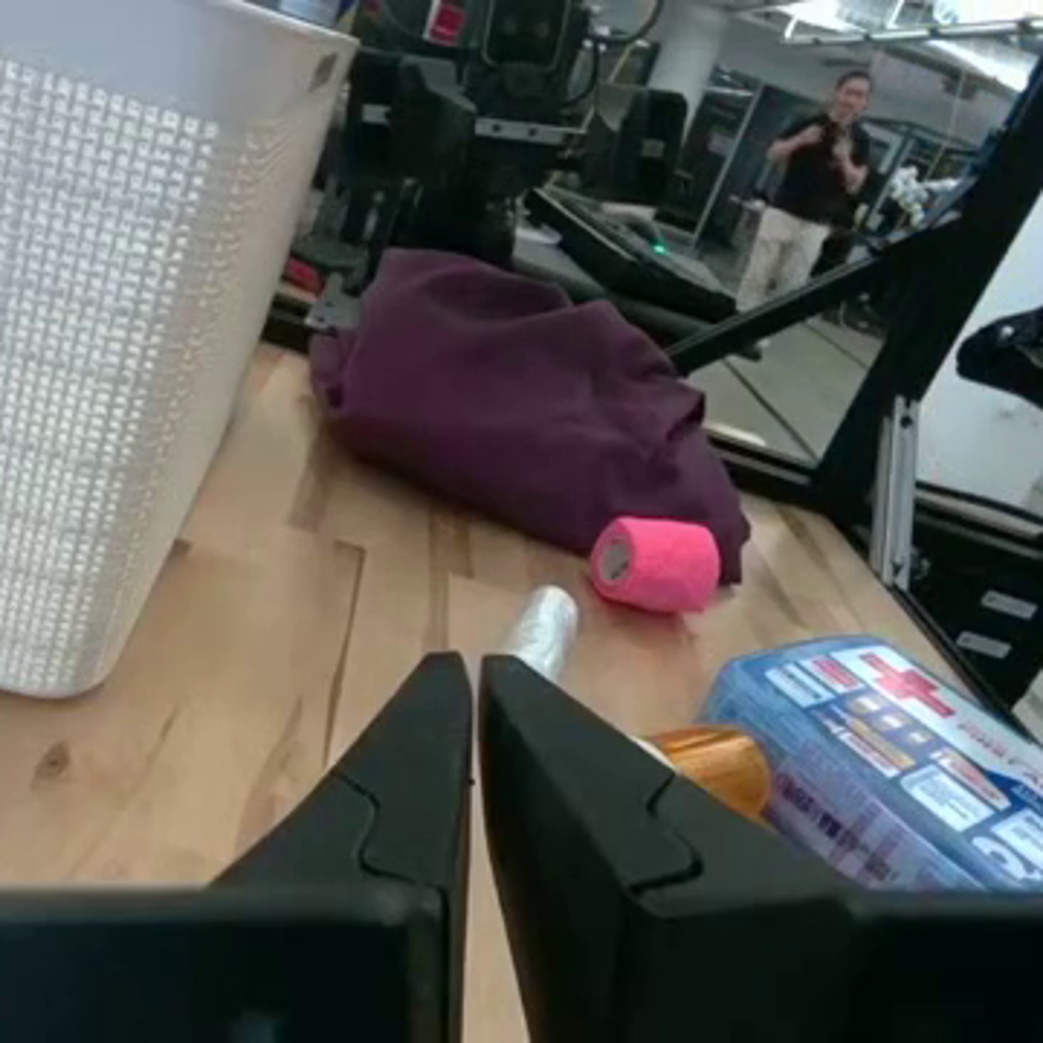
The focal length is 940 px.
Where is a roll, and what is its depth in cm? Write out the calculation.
Pixel: (656, 563)
Edges: (592, 566), (719, 566)
Apparent span = 719 - 592 = 127 px
True span: about 6.8 cm
Distance from the camera = focal length * true span / apparent span = 940 * 6.8 / 127 = 50.3 cm
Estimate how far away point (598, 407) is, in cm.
54.6
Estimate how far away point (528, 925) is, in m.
0.082
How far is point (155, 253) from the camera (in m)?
0.228
